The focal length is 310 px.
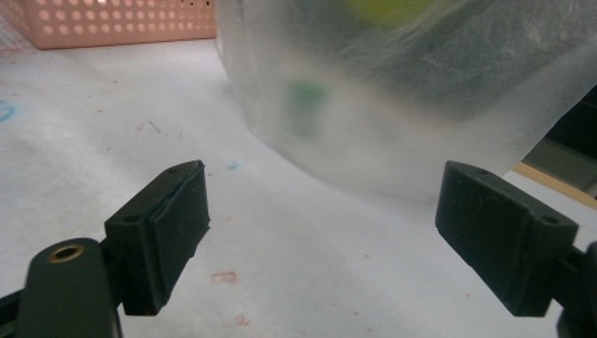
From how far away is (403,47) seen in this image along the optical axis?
19.1 centimetres

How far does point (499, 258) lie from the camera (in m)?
0.08

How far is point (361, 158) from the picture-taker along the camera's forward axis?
0.26 m

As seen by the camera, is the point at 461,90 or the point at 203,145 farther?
the point at 203,145

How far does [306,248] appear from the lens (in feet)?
0.69

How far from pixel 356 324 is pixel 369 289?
2.7cm

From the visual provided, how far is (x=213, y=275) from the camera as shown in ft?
0.59

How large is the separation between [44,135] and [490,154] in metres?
0.33

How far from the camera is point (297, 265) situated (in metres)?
0.20

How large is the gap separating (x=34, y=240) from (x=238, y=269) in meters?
0.12

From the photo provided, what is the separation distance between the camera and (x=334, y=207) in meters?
0.25

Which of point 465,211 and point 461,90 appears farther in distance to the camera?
point 461,90

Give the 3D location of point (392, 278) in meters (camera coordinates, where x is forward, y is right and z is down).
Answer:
(0.207, 0.064, 0.074)

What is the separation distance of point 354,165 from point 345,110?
0.05 meters

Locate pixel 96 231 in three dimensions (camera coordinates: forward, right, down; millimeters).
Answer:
(184, -122, 38)

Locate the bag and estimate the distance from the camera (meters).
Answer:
[394, 85], 0.207 meters

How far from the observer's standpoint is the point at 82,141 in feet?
0.80

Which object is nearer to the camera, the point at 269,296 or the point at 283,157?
the point at 269,296
